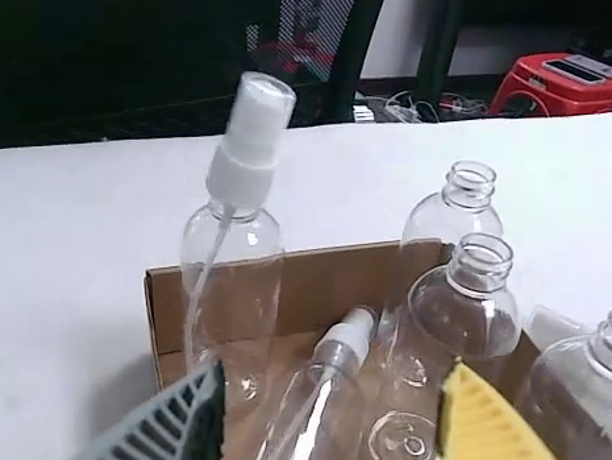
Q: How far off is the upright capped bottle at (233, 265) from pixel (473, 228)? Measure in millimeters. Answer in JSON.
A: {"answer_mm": 101}
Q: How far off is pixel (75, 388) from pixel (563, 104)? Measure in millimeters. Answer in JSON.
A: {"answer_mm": 1480}
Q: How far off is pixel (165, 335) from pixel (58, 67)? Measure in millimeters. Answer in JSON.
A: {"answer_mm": 390}
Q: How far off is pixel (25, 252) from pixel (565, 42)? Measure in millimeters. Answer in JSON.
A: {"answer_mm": 1938}
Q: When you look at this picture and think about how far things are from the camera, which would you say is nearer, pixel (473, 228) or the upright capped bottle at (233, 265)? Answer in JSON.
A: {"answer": "upright capped bottle at (233, 265)"}
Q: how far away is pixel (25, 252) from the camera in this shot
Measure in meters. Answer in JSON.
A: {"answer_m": 0.330}
